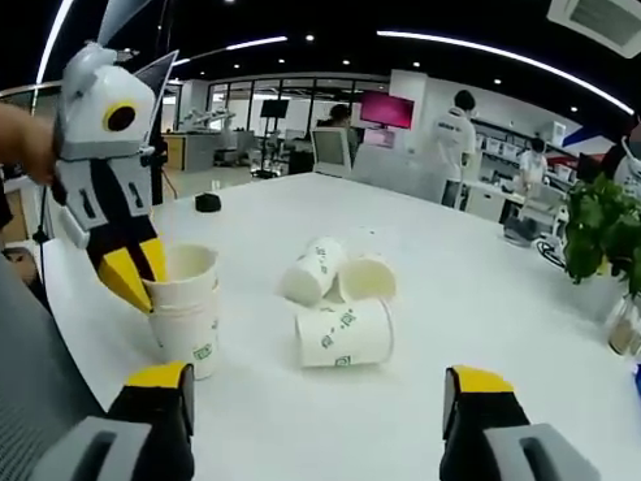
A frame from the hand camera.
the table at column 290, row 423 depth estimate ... 7.5 in
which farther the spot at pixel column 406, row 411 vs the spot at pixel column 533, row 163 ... The spot at pixel column 533, row 163
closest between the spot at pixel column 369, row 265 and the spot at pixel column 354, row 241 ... The spot at pixel column 369, row 265
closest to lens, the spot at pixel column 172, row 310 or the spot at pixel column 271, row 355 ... The spot at pixel column 172, row 310
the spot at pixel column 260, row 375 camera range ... 9.3 in
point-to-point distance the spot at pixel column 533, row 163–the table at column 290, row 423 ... 164.9 in
